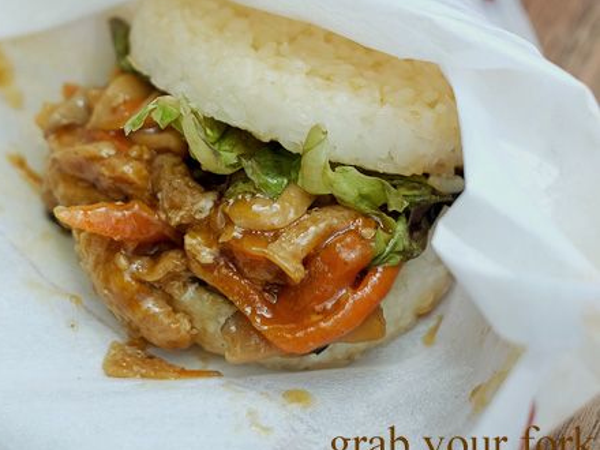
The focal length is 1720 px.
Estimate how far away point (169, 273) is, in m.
0.35
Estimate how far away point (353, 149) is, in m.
0.35
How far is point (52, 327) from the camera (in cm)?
35.6
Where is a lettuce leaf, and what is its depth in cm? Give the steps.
Location: (310, 172)
Endpoints: (138, 112), (430, 224)
Apparent size = sqrt((430 - 138)**2 + (224 - 112)**2) = 313 px
True size ~ 6.4 cm
Distance = focal length * true size / apparent size = 1720 * 6.4 / 313 = 35.2 cm
